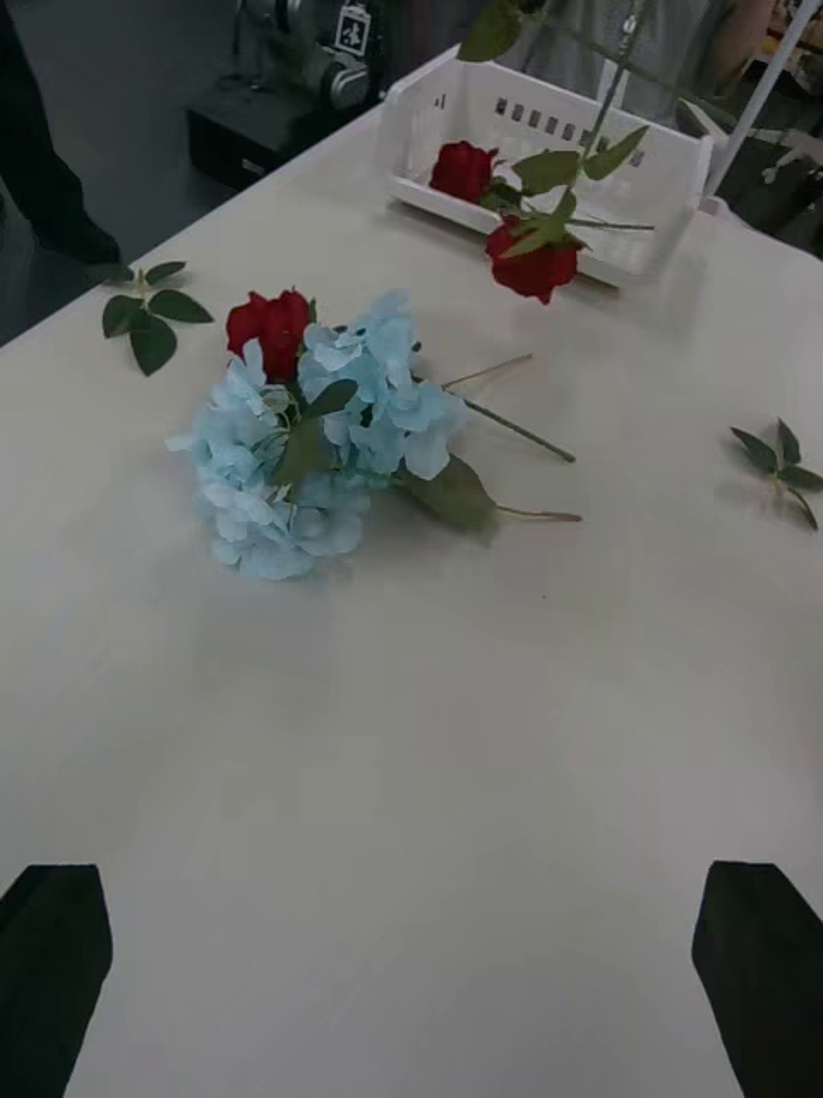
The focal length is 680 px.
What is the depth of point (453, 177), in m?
0.793
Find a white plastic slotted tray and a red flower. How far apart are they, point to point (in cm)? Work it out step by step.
White plastic slotted tray: pixel (667, 177), depth ~ 89.0 cm
Red flower: pixel (462, 168), depth ~ 78.2 cm
Gap in the image plane ~ 28.8 cm
Depth gap = 89.0 - 78.2 = 10.8 cm
Total distance = sqrt(gap in the image plane**2 + depth gap**2) = sqrt(28.8**2 + 10.8**2) = 30.8 cm
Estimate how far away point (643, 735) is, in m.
0.447
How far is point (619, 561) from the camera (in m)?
0.538
